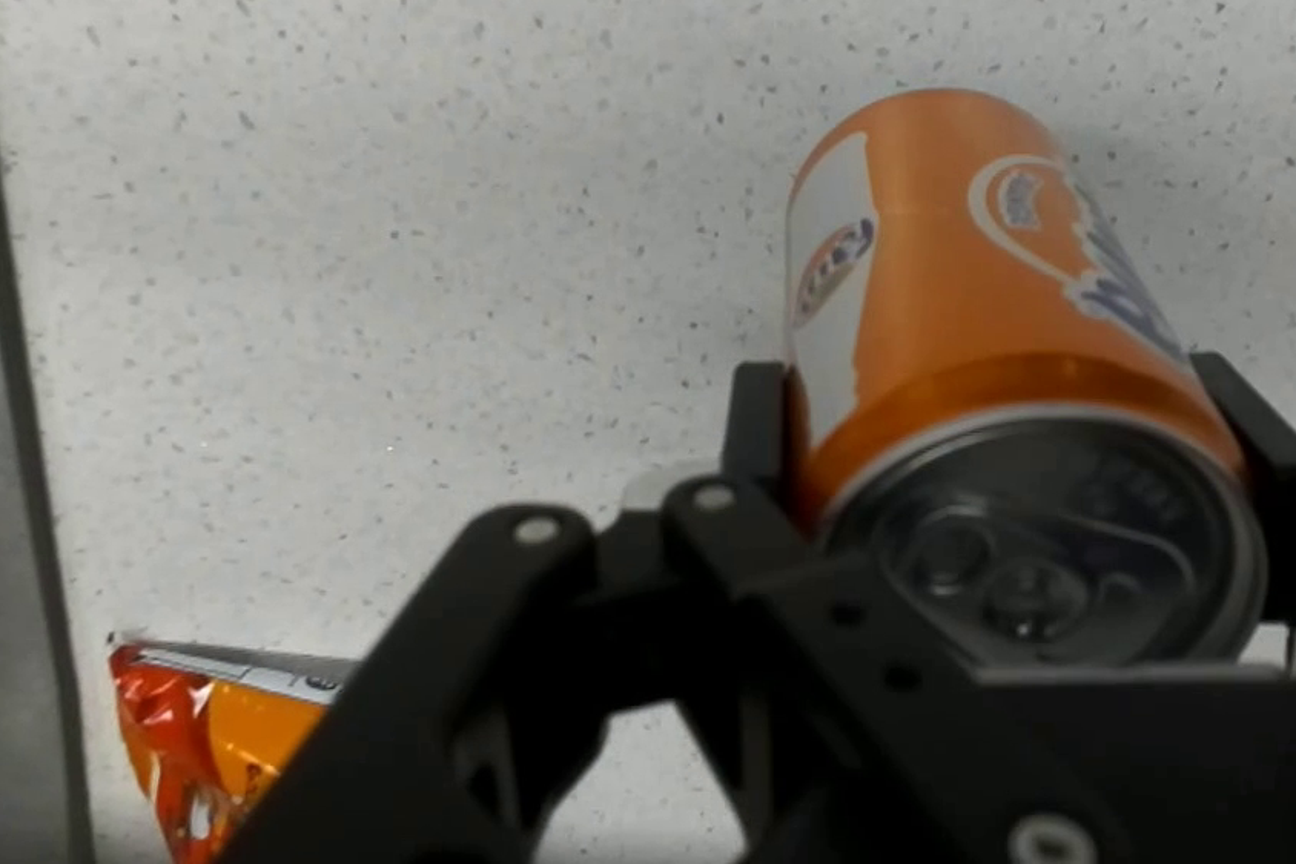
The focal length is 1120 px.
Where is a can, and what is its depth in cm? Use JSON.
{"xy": [1011, 436], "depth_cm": 12.7}
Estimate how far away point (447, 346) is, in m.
0.31
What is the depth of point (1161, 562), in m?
0.13
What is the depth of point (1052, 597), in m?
0.14
